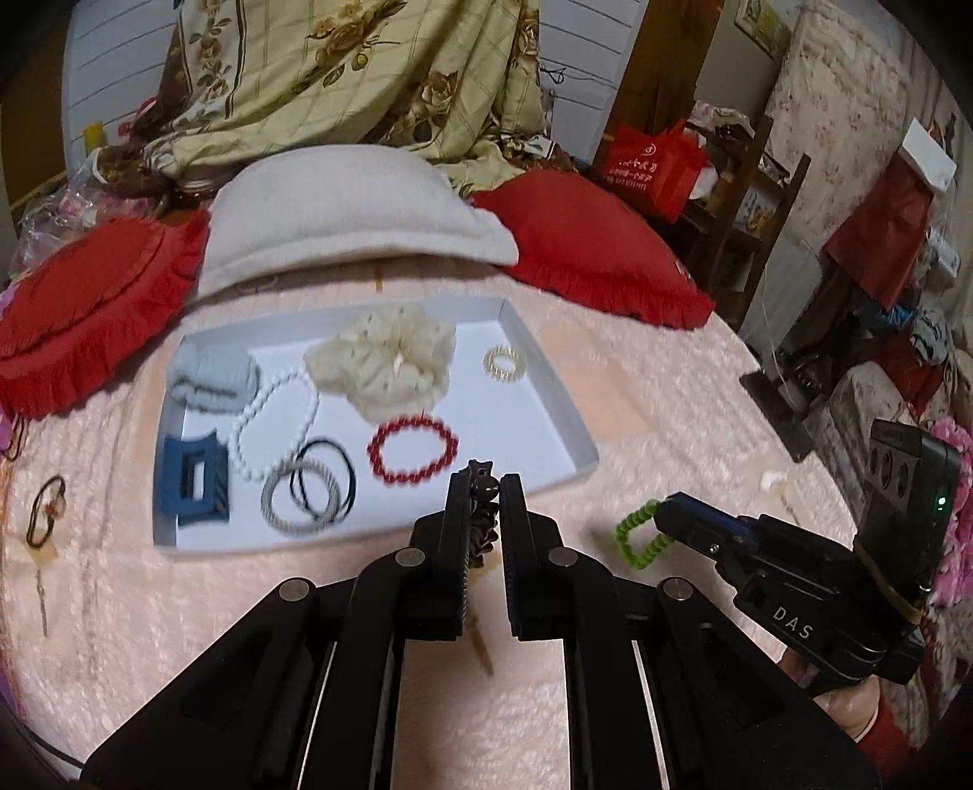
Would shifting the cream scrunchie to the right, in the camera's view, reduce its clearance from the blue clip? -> no
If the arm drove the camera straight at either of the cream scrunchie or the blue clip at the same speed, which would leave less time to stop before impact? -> the blue clip
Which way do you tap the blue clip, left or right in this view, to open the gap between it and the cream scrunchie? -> left
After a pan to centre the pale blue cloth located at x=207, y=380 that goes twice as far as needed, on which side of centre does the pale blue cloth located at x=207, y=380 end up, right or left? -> right
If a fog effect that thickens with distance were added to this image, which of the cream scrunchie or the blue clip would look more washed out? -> the cream scrunchie
